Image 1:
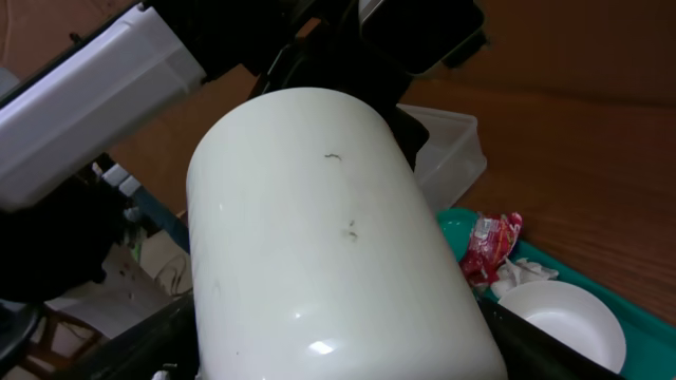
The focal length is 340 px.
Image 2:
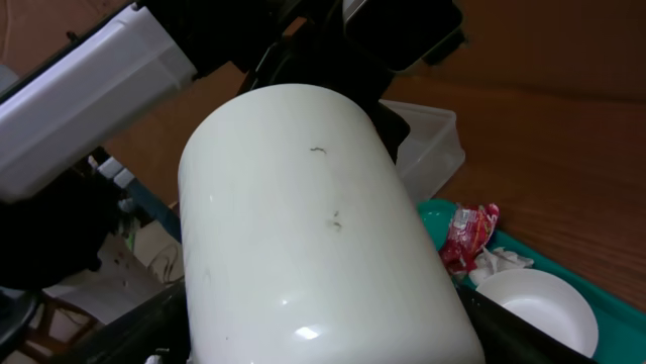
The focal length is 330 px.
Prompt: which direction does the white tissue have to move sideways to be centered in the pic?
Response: Left.

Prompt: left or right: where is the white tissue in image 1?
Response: Right.

